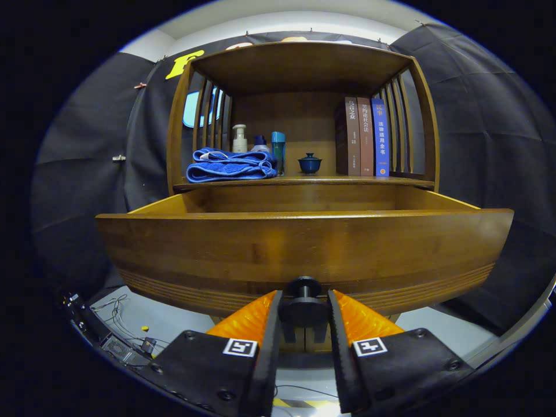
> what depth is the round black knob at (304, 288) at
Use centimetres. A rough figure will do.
13 centimetres
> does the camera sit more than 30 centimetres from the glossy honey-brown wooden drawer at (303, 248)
No
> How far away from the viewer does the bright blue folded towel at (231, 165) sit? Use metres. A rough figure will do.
0.35 metres
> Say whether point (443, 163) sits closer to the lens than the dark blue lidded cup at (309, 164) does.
No
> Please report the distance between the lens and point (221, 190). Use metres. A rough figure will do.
0.40 metres
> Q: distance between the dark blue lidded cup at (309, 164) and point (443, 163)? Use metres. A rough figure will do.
0.71 metres
